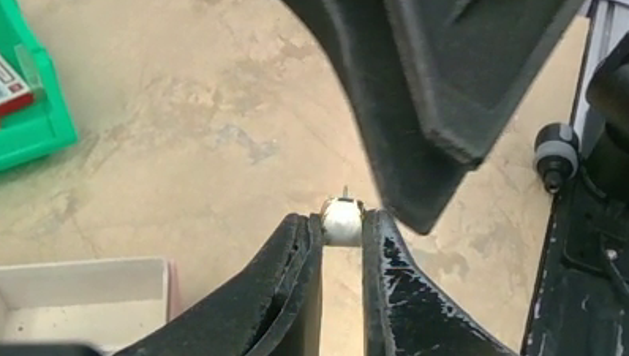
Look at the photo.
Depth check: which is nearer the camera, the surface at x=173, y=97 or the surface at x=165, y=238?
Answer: The surface at x=165, y=238
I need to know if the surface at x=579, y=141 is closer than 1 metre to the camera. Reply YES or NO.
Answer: YES
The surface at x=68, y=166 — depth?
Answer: 0.568 metres
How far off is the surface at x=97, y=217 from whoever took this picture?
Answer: 0.537 metres
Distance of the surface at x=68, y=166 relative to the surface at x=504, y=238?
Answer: 0.355 metres
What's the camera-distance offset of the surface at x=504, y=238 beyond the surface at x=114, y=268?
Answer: 0.125 metres
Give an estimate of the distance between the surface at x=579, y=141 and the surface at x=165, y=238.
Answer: 0.351 metres
